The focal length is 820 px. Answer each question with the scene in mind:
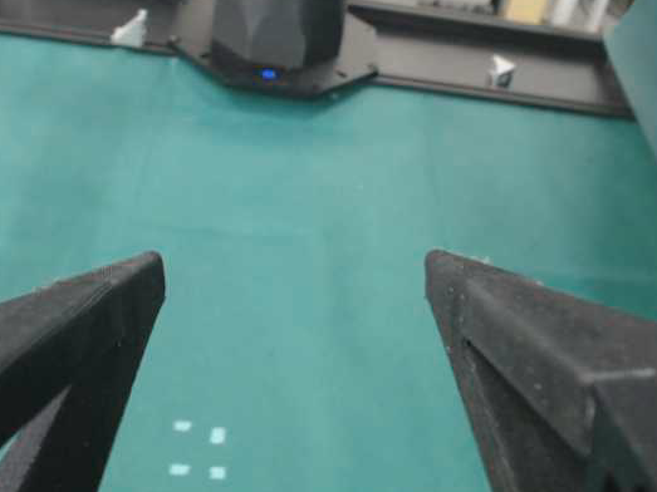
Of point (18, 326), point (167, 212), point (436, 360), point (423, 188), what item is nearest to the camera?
point (18, 326)

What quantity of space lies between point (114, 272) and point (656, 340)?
0.270 feet

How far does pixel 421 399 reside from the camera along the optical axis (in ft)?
1.602

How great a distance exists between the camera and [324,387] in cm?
48.4

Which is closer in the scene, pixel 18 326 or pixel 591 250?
pixel 18 326

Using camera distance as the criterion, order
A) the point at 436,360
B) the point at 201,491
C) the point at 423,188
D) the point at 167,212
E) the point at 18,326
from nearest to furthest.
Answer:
1. the point at 18,326
2. the point at 201,491
3. the point at 436,360
4. the point at 167,212
5. the point at 423,188

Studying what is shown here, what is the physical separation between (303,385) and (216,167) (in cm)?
21.7

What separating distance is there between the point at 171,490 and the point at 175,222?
212 millimetres

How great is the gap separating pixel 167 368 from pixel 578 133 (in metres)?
0.452

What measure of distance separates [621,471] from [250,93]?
2.164ft

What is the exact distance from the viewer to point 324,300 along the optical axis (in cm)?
53.9

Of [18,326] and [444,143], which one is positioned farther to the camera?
[444,143]

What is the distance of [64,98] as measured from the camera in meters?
0.668

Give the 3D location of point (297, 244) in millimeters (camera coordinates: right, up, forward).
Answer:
(-22, 1, 576)

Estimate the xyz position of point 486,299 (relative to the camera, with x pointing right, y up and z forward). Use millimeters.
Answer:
(24, -8, 122)

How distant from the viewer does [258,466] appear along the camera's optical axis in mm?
438

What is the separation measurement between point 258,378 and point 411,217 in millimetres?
198

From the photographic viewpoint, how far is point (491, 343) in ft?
0.399

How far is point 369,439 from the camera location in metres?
0.462

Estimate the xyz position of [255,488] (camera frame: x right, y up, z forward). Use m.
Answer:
(-0.038, -0.127, 0.427)

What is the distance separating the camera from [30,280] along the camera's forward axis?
51.2 cm

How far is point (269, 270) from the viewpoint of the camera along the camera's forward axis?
21.74 inches

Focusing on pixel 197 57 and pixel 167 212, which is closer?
pixel 167 212
